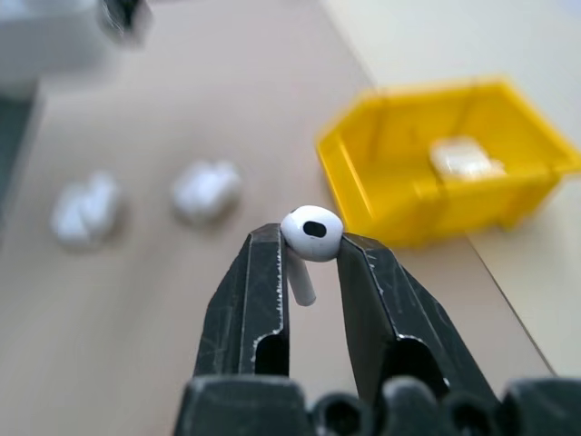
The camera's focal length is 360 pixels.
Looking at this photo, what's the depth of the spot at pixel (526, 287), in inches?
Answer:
10.4 inches
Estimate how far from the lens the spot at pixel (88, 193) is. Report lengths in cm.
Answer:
28.4 centimetres
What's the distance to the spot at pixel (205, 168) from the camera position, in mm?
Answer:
305 millimetres
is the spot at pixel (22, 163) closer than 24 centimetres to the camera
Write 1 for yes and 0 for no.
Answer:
0
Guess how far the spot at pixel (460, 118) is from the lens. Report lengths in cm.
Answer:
31.5 centimetres
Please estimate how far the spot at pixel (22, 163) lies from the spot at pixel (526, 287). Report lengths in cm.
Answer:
44.3 centimetres
